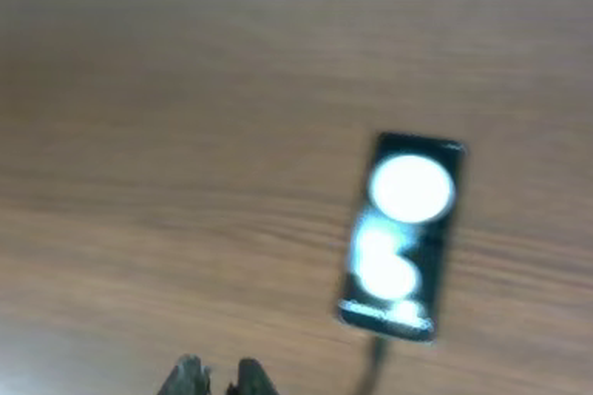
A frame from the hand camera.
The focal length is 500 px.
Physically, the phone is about 16.7 centimetres in length.
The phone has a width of 7.2 centimetres.
